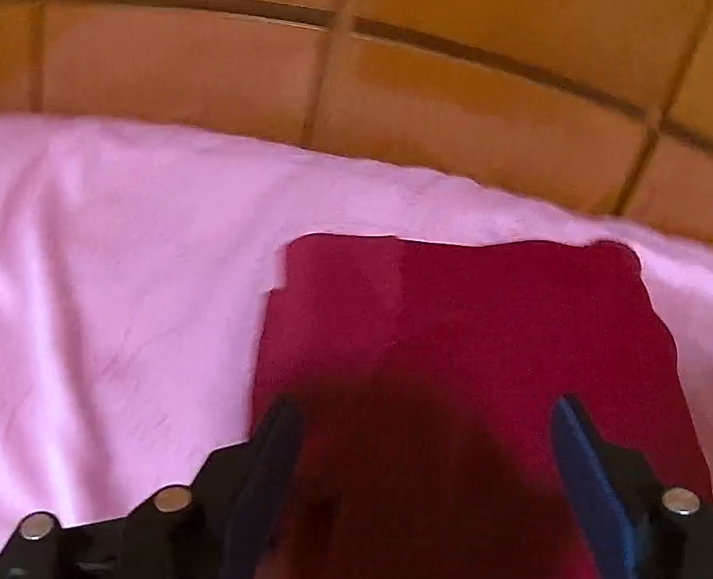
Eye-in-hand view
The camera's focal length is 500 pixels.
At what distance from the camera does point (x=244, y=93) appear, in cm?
51.3
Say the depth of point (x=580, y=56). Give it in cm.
45.6
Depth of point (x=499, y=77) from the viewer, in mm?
484
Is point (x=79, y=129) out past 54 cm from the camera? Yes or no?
No
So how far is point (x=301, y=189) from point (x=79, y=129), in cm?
24.9
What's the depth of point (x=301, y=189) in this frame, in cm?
42.8
